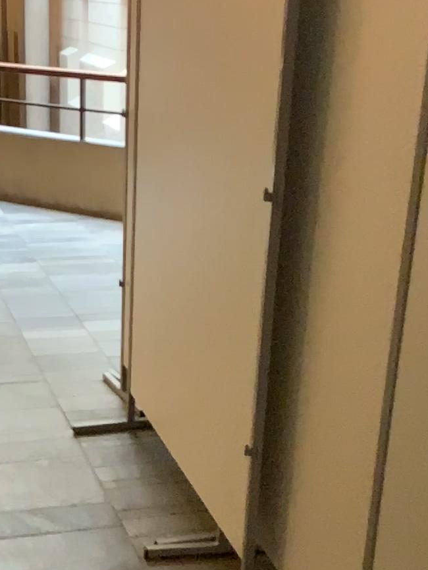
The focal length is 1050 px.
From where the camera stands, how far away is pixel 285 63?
2242 mm

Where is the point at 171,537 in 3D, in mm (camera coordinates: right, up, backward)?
(-118, -712, -2900)

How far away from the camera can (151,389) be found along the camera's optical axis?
3311 mm

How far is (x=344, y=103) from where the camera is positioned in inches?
82.9

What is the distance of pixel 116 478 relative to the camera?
3.27 metres

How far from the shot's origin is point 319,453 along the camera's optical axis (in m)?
2.25

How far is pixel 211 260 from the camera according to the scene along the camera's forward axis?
2.67 meters

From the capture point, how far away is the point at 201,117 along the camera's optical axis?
2729 mm

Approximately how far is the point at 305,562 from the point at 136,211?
140 centimetres

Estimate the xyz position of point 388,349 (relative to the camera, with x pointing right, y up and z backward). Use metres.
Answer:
(0.31, -0.12, -1.88)

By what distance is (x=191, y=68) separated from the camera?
114 inches

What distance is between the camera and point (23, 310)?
496 cm

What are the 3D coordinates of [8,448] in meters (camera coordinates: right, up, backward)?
(-0.69, -0.54, -3.44)
